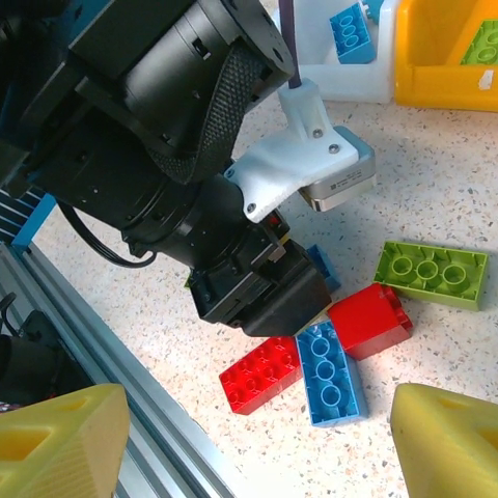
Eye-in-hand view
In the camera image, does the blue brick located at (335, 393) fail to be on the gripper's right? No.
Suppose a hand presses on the camera-view left side of the green brick located at (441, 275) and shoves it sideways; will the green brick located at (441, 275) go away from the gripper or toward the gripper? Away from the gripper.
If grasping right here misses the green brick located at (441, 275), was the gripper too far to the left or right in the camera view? Left.
